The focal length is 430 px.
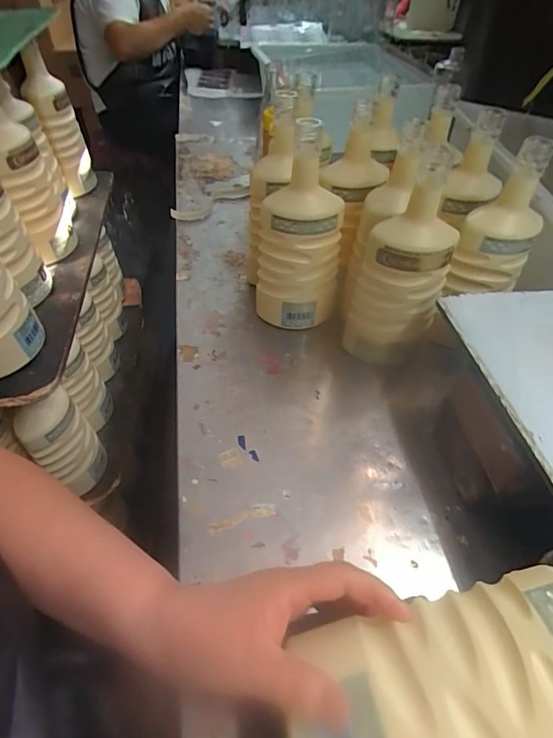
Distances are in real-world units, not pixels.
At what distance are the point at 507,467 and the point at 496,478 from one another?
0.061 feet

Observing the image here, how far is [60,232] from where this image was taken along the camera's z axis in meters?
0.63

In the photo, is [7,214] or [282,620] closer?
[282,620]

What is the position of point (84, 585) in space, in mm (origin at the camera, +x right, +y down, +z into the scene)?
(-122, 137, 270)

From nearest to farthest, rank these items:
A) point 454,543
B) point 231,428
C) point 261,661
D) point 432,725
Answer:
point 432,725 < point 261,661 < point 454,543 < point 231,428

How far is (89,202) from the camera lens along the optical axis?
0.75 meters

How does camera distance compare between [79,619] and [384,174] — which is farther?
[384,174]

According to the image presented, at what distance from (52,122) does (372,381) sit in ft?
2.01

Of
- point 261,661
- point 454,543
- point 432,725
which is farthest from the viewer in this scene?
point 454,543

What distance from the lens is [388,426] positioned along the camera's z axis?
1.655ft

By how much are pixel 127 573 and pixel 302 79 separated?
1.959ft

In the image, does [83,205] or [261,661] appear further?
[83,205]

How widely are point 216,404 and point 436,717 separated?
359 millimetres

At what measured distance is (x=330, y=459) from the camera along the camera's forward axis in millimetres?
463

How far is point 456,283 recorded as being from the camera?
0.52 metres

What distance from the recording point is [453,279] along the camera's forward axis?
519mm

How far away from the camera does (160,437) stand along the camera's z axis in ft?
3.52

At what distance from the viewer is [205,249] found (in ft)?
2.35

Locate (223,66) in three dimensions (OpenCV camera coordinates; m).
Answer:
(-0.128, -0.730, 1.029)

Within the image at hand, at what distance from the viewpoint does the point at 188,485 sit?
0.43 m

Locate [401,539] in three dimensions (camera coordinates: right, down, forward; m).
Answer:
(0.120, 0.164, 0.409)

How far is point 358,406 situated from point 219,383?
173 millimetres

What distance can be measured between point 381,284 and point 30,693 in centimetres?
45.0
